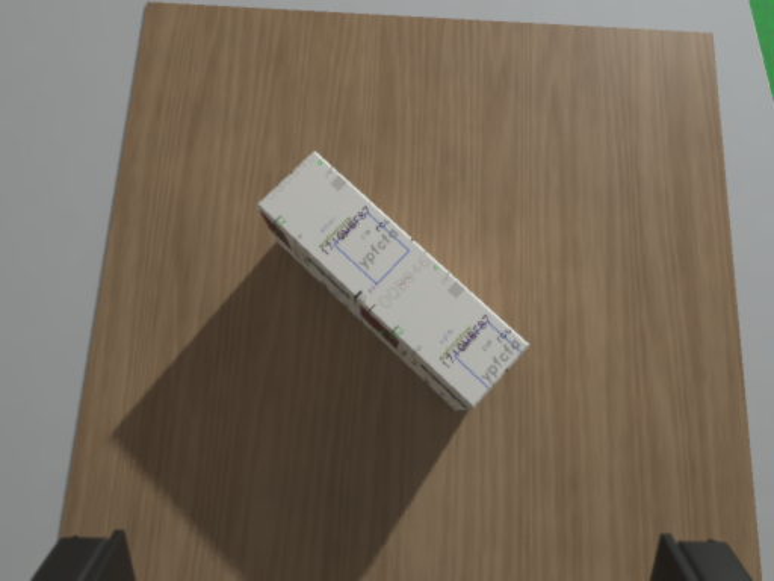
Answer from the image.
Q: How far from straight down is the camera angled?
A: 13°
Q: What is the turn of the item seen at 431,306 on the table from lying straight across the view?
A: 43°
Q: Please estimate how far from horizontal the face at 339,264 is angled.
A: 0°
